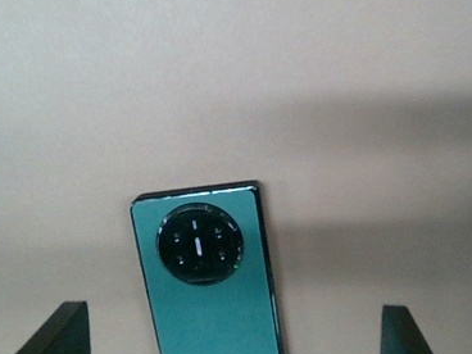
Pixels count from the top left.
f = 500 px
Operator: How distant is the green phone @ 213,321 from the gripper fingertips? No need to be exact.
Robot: The gap is 12 centimeters.
